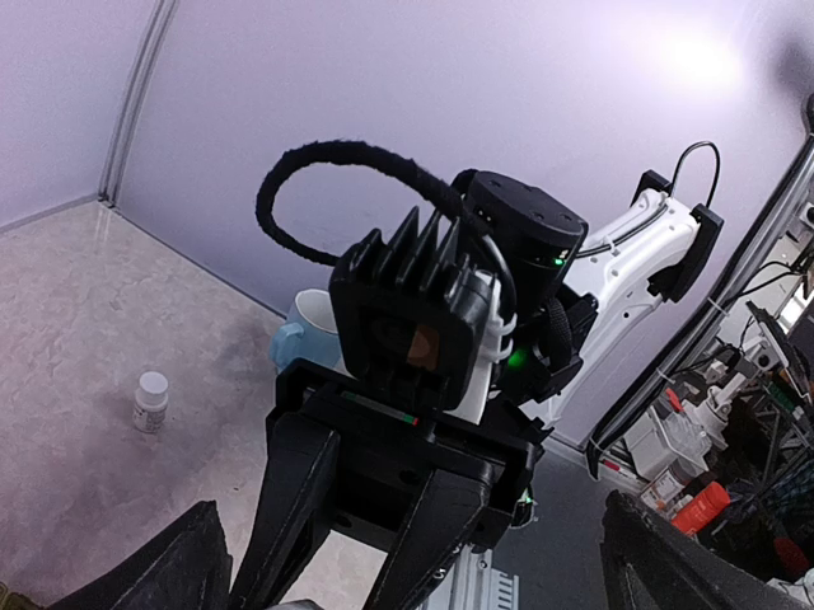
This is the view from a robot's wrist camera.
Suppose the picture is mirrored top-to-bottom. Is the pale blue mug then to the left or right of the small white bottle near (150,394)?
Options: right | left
right
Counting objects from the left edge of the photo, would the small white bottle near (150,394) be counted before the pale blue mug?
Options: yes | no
yes
